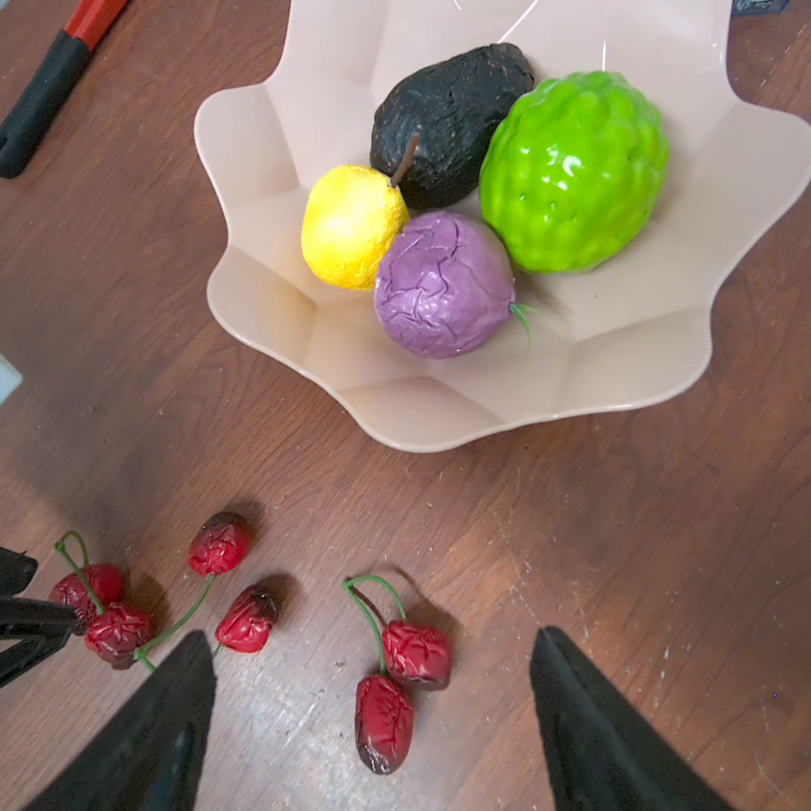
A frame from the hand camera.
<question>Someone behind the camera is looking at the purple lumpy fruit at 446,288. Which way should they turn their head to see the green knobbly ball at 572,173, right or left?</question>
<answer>right</answer>
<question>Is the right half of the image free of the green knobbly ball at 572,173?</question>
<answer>no</answer>
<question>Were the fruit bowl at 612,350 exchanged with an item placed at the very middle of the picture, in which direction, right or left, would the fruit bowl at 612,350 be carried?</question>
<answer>left</answer>
